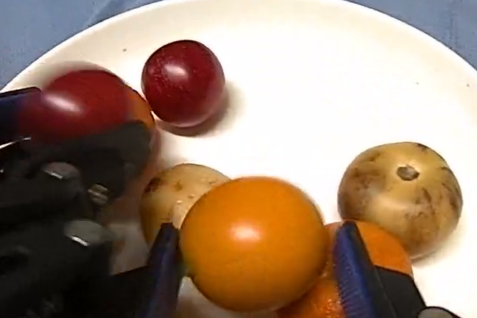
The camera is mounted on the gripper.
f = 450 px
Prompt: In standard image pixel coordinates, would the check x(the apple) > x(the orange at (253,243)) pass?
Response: No.

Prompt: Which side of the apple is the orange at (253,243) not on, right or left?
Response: Left.

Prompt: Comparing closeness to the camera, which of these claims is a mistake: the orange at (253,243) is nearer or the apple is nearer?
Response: The apple is nearer.

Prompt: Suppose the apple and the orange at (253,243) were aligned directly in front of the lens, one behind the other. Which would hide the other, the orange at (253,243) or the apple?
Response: The orange.

